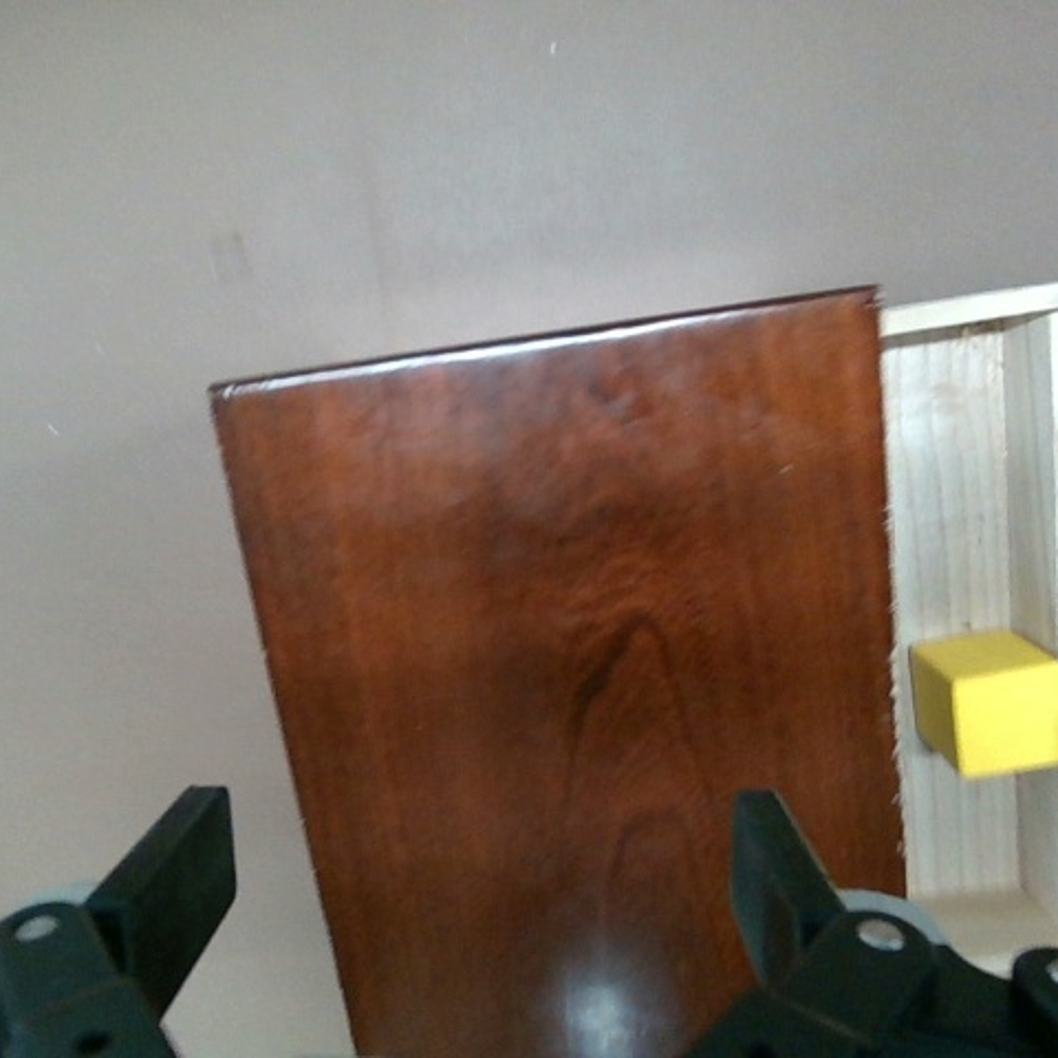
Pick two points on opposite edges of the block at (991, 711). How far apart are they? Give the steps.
True size ≈ 6.8 cm
Opposite edges: (983, 632), (998, 776)
Size in pixels = √((998 - 983)² + (776 - 632)²) = 145 px
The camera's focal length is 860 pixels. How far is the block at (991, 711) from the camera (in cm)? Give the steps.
Depth = focal length · true size / size in pixels = 860 · 6.8 / 145 = 40.3 cm
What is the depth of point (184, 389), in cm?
54.9
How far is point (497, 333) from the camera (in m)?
0.525
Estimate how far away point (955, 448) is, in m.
0.407
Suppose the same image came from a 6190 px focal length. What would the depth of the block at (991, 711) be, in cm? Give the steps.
Depth = focal length · true size / size in pixels = 6190 · 6.8 / 145 = 290.3 cm
